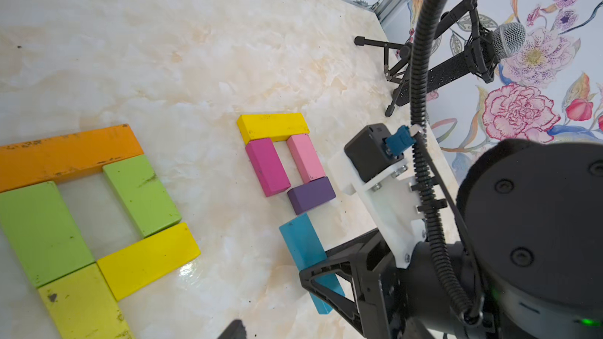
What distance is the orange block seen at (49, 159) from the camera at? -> ~172 millimeters
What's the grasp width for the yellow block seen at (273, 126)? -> ~33 millimeters
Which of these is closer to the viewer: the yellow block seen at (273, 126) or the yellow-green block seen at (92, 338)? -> the yellow-green block
